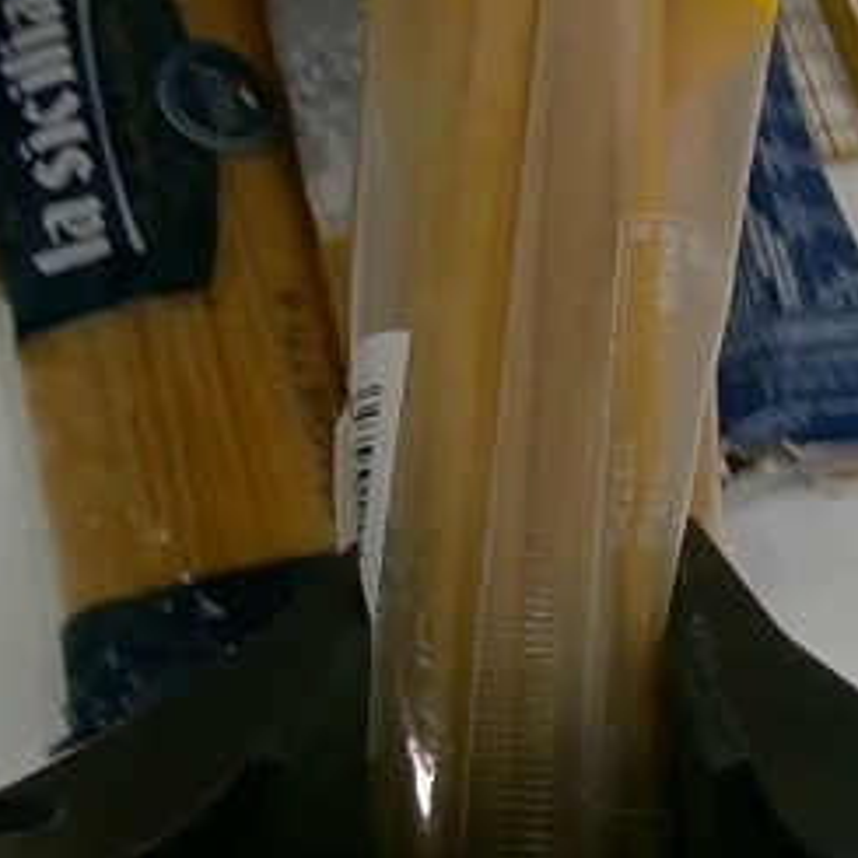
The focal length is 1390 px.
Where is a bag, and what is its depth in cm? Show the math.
Pixel: (555, 47)
Edge pixels: (354, 344), (717, 365)
Span in the image = √((717 - 354)² + (365 - 344)²) = 364 px
Physical span ≈ 3.7 cm
Depth = focal length × physical span / span in the image = 1390 × 3.7 / 364 = 14.1 cm
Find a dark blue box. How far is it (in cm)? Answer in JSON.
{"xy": [821, 320], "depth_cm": 31.0}
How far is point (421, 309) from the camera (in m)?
0.136
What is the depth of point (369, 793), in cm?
10.3
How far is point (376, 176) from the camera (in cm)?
14.8
